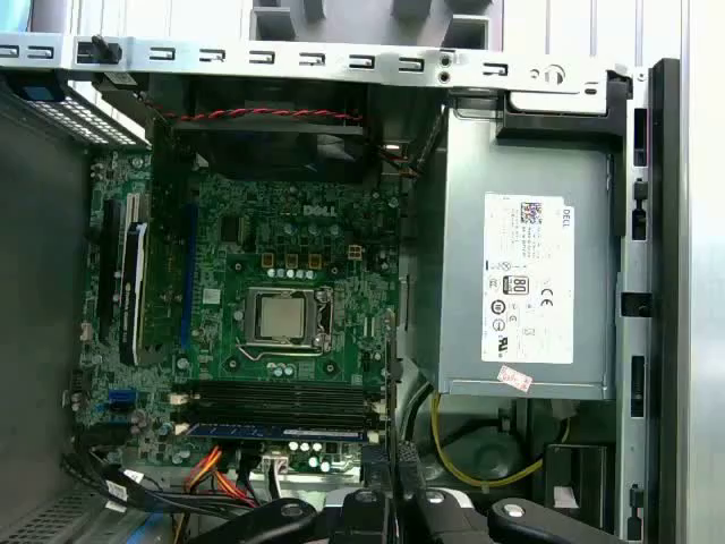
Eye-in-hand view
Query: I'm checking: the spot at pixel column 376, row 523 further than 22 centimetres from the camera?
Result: No.
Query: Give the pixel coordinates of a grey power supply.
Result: column 527, row 273
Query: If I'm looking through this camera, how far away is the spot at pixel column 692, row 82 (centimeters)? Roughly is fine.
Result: About 19 centimetres.
